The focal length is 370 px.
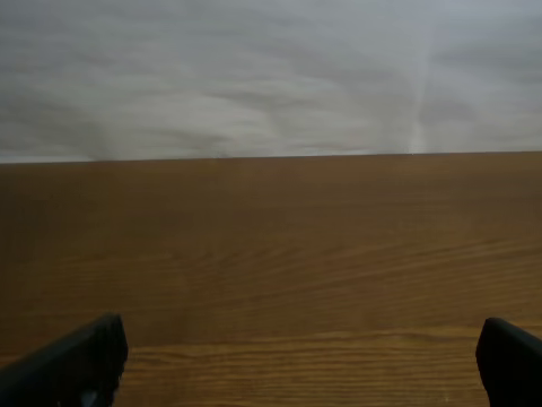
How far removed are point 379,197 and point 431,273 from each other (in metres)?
0.16

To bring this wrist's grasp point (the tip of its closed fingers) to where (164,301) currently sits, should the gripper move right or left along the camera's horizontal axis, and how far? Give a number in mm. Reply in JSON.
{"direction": "left", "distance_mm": 108}

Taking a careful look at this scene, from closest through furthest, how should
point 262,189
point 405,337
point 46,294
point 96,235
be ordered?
point 405,337 < point 46,294 < point 96,235 < point 262,189

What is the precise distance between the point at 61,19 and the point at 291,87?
1.132 ft

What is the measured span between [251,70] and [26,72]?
0.34 meters

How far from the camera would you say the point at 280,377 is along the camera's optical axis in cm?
27.8

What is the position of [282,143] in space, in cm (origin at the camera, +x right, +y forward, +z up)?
(2.2, 63.5, 10.4)

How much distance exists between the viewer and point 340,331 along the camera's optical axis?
1.024 ft

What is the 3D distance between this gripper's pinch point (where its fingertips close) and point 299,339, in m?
0.23

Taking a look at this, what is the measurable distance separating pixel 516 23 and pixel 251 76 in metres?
0.42

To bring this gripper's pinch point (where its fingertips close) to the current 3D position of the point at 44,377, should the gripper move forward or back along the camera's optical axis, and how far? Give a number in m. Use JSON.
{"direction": "back", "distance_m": 0.021}

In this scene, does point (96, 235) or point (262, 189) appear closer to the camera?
point (96, 235)

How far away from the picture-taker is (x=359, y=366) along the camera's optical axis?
281 millimetres

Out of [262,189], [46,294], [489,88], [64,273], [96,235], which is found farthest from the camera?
[489,88]

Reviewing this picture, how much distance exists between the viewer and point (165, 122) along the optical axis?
618mm

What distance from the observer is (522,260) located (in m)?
0.38

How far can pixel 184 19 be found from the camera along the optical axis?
54.1cm

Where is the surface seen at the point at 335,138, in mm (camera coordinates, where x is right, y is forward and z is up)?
(114, 631, 113)

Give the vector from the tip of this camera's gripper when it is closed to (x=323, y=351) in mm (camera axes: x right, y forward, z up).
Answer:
(36, 200, -84)

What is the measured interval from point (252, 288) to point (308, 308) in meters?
0.06

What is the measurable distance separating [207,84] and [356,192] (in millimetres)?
290

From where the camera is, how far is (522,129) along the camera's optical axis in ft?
2.03

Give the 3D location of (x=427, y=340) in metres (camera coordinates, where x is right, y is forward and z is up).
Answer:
(0.131, 0.297, -0.115)

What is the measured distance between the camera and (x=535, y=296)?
0.33 m

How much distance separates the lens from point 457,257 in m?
0.39

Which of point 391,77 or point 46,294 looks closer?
point 46,294

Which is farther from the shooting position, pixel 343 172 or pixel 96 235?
pixel 343 172
